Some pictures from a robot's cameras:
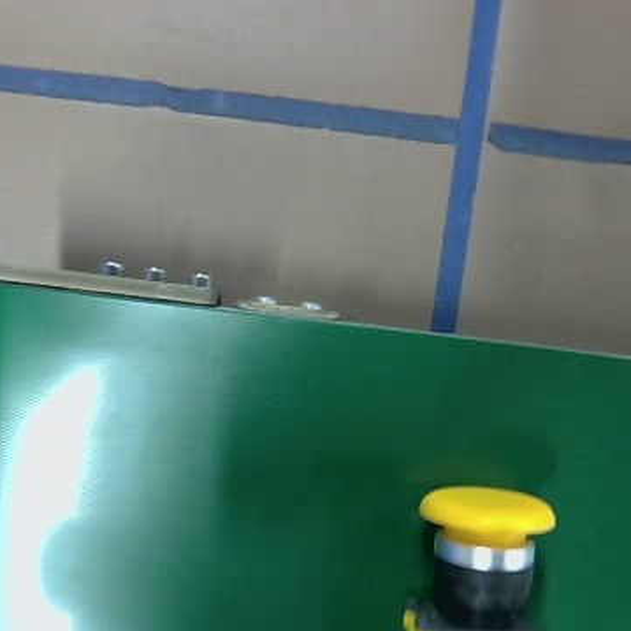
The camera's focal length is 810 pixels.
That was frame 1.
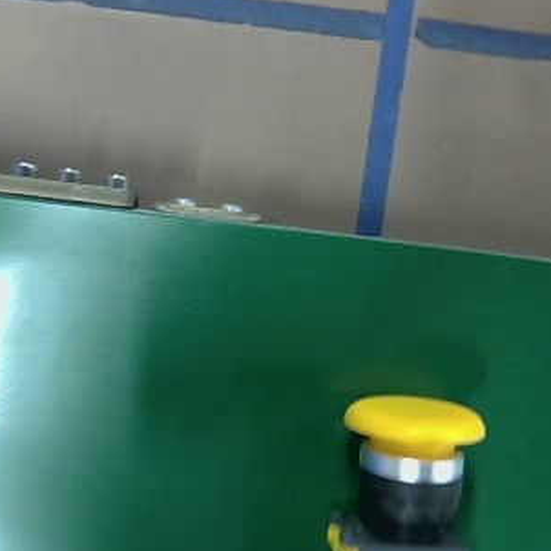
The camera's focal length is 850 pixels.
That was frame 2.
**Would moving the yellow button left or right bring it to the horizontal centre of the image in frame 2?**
left

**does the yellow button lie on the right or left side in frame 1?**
right

